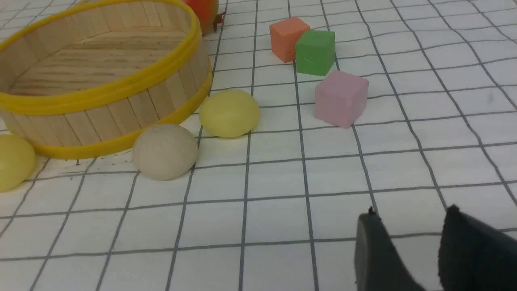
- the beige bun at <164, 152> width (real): 0.053 m
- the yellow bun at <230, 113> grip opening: 0.054 m
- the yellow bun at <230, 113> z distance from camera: 0.317 m
